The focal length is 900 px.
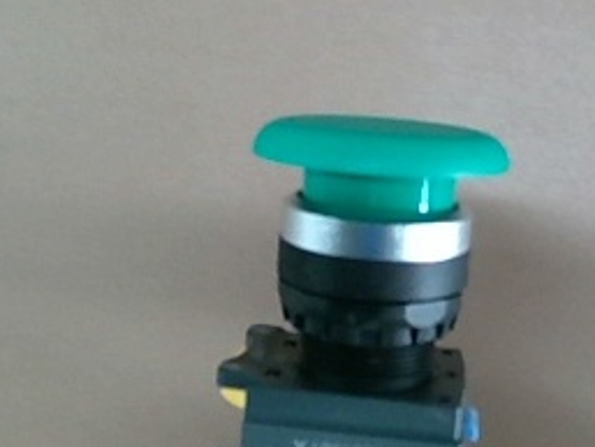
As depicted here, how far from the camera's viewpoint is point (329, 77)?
28.2 centimetres

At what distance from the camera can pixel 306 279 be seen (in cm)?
13.3

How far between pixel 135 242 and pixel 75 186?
0.028m

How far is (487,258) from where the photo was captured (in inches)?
10.71

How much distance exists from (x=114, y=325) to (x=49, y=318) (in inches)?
0.90

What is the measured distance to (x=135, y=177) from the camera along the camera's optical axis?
300 millimetres

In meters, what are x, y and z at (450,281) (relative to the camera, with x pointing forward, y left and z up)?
(0.131, -0.023, -0.009)

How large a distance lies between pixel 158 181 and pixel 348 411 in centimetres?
18.2

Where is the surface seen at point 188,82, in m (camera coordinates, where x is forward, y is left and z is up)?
(0.294, 0.034, 0.046)

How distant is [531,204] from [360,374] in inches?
5.95

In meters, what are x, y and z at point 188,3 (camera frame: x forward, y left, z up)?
(0.293, 0.034, 0.071)

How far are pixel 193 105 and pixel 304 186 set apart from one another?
6.50 inches

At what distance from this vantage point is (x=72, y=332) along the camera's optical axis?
0.308 meters

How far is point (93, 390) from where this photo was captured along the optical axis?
0.307 metres

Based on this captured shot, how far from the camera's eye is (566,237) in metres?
0.265

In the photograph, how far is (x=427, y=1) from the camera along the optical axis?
0.273 m

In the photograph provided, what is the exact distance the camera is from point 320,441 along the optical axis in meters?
0.130

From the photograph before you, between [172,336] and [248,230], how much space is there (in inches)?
1.69
